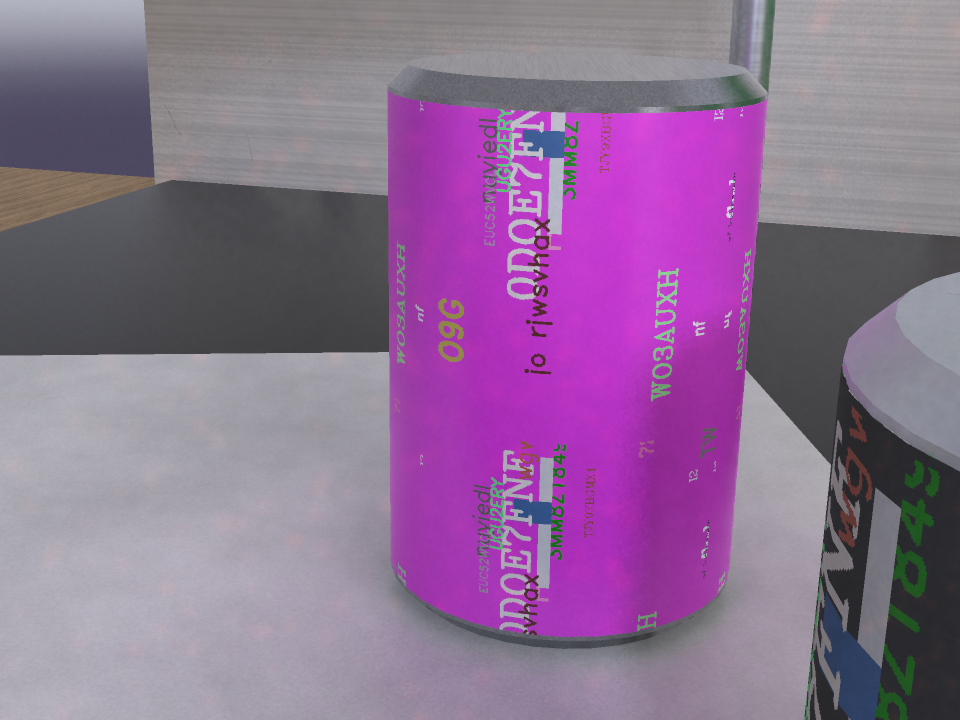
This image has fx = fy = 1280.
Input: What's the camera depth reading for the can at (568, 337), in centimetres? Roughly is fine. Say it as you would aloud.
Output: twenty-three centimetres
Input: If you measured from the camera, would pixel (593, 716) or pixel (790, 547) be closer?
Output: pixel (593, 716)
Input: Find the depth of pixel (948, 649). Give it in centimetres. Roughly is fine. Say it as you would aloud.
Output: nine centimetres
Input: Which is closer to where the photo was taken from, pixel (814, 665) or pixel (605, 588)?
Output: pixel (814, 665)
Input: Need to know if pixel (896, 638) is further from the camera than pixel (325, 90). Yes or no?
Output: no
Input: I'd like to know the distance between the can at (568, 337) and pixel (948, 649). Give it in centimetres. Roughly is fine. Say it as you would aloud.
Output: fourteen centimetres
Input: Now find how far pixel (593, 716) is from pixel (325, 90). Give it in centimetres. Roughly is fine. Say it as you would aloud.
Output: fifty-nine centimetres
